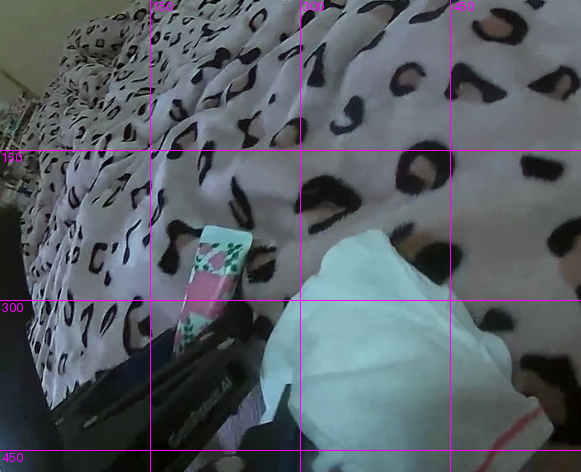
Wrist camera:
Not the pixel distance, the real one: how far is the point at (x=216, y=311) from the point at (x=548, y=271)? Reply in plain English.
Around 15.0 cm.
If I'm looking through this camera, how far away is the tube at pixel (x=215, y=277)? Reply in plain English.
Approximately 18.8 cm.
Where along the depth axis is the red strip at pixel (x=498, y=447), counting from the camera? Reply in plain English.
6.0 cm, roughly.
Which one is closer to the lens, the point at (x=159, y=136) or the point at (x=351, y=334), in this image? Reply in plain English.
The point at (x=351, y=334) is nearer the lens.
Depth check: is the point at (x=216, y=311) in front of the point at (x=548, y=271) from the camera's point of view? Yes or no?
No
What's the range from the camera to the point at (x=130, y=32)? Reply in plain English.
The depth is 75.0 cm.
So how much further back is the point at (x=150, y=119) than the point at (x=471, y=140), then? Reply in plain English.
Depth difference is 23.7 cm.
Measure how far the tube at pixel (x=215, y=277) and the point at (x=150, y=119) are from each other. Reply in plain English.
roughly 26.6 cm
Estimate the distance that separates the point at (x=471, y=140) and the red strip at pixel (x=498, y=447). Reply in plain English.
Somewhere around 11.8 cm.
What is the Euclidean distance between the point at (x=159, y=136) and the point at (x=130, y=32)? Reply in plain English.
roughly 62.2 cm
